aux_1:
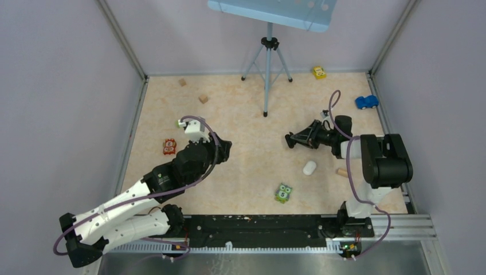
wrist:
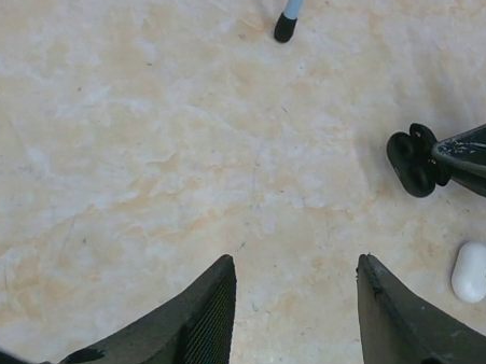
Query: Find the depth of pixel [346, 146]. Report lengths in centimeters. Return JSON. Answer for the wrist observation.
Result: {"result_cm": 46.8}
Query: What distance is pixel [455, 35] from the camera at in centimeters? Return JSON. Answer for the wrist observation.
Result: {"result_cm": 59.2}
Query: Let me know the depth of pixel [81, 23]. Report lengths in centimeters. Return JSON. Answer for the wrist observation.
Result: {"result_cm": 41.6}
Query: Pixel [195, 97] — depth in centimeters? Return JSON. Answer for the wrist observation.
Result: {"result_cm": 42.8}
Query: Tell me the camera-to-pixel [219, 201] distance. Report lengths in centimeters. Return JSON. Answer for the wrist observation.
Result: {"result_cm": 40.1}
